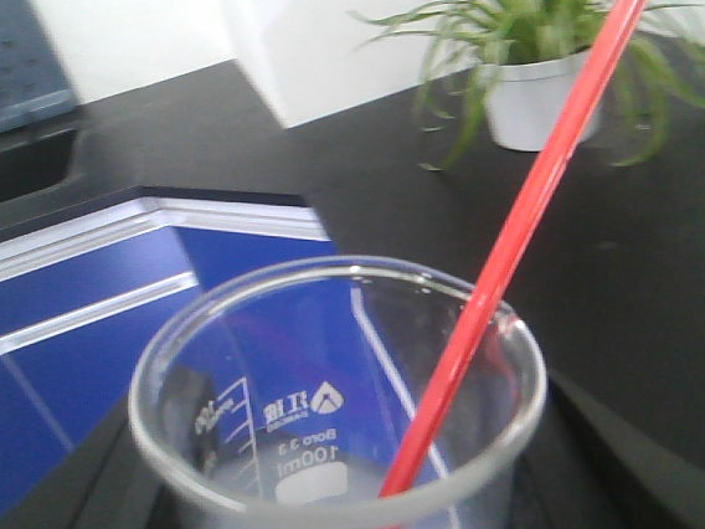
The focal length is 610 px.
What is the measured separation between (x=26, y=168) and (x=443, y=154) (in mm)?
1070

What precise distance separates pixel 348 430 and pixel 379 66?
1068 millimetres

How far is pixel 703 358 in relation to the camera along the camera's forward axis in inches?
19.32

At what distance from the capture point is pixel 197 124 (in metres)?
1.275

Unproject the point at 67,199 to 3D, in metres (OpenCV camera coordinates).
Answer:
(-0.511, -0.117, 1.101)

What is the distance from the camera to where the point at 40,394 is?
1.236 meters

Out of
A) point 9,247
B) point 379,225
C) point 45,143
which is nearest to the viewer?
point 379,225

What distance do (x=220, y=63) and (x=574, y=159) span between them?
1.154 metres

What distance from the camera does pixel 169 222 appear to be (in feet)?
3.729

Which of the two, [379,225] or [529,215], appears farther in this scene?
[379,225]

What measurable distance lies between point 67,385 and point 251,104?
687mm

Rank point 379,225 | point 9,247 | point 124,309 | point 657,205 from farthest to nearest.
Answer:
point 124,309 → point 9,247 → point 379,225 → point 657,205

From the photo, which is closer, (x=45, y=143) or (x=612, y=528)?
(x=612, y=528)

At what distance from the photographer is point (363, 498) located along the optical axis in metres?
0.124

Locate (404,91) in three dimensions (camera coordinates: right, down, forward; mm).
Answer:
(97, -325, 1145)

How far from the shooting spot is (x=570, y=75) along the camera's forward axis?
2.458 ft

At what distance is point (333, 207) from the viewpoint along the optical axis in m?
0.840

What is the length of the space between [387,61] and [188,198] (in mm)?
437

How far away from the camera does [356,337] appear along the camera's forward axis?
127 mm

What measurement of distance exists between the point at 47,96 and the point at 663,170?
1458 mm

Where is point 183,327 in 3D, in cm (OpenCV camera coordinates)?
(-3.0, 1.1, 10.8)

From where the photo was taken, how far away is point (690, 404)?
46.0cm

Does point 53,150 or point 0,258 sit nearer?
point 0,258
